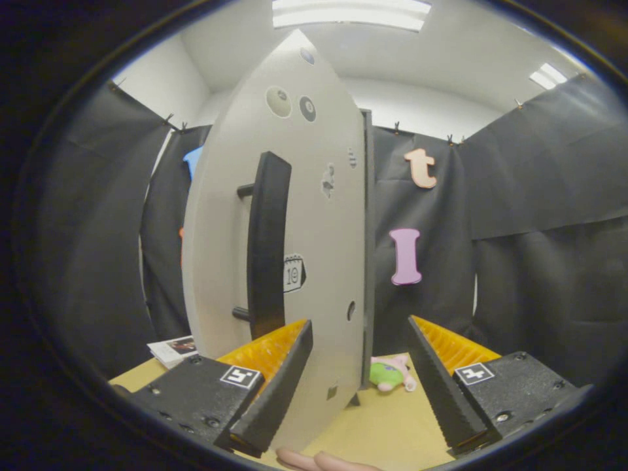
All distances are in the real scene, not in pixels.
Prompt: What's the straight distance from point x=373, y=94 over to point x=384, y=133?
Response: 0.928 m

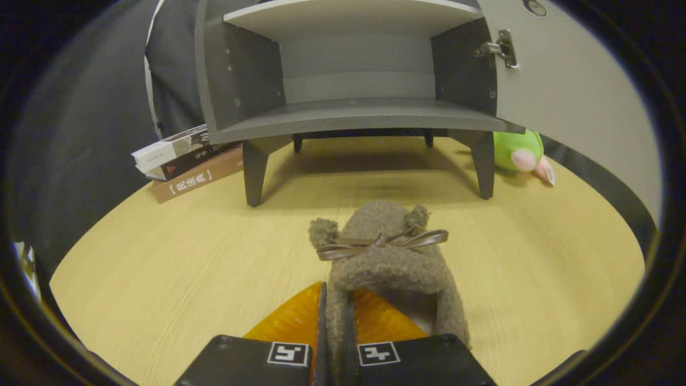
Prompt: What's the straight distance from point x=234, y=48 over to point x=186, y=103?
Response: 0.640 m

